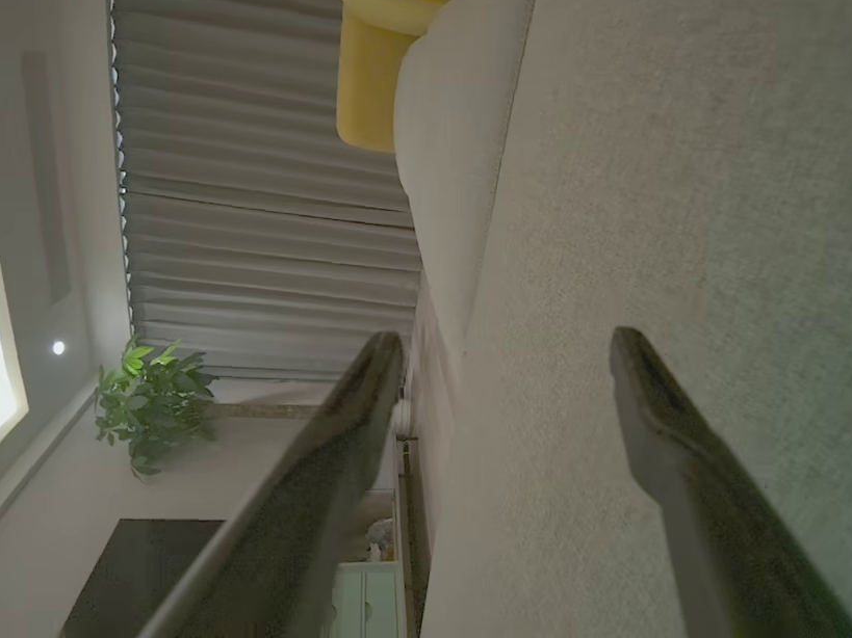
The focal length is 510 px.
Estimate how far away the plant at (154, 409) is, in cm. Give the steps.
Actual size ≈ 71.4 cm
Endpoints: (154, 356), (156, 472)
Size in pixels = √((156 - 154)² + (472 - 356)²) = 116 px
Distance = focal length × actual size / size in pixels = 510 × 71.4 / 116 = 313.9 cm
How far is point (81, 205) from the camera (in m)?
3.33
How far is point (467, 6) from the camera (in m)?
0.77
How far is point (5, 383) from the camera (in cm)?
283.9
